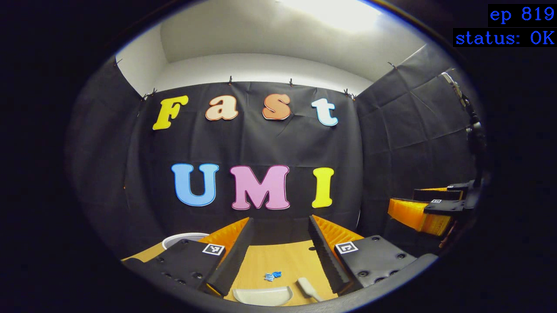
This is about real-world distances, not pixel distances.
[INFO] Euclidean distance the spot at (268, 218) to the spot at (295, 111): 78.9 cm.
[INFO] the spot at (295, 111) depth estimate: 87.7 cm.
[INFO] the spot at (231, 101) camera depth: 81.1 cm.
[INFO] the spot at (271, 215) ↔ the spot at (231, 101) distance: 85.7 cm.
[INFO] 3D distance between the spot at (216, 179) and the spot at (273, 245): 59.5 cm.
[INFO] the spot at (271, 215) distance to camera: 76.5 cm.
